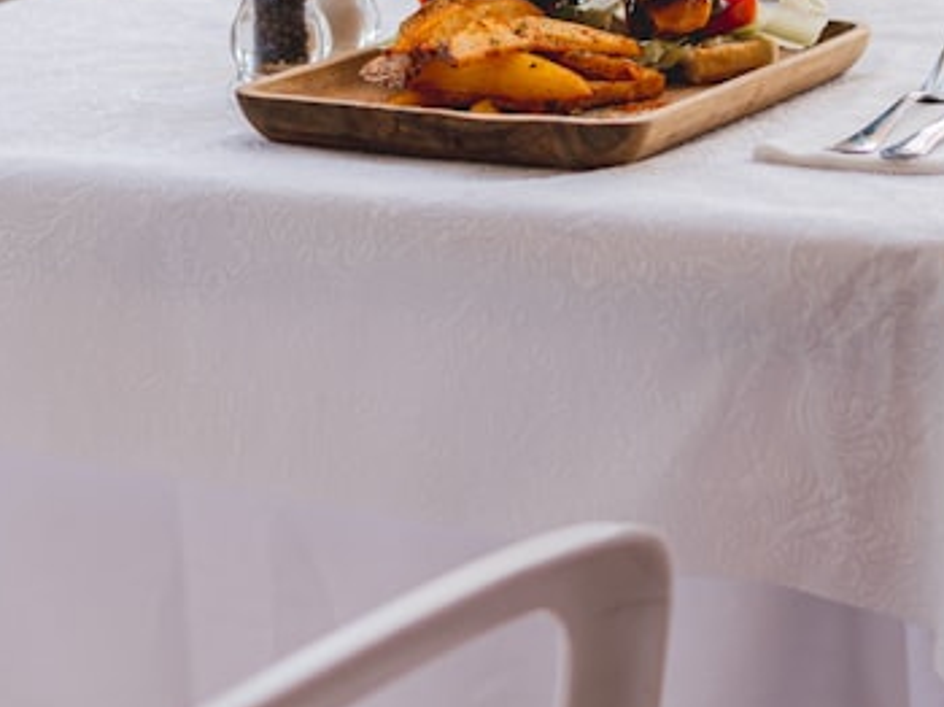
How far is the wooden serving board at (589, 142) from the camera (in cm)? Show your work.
Opposite edges: (236, 103), (855, 63)
Real size ≈ 31.3 cm
Size in pixels = √((855 − 236)² + (103 − 63)²) = 620 px
Focal length ≈ 3120 px
Depth = focal length × real size ÷ size in pixels = 3120 × 31.3 ÷ 620 = 157.5 cm
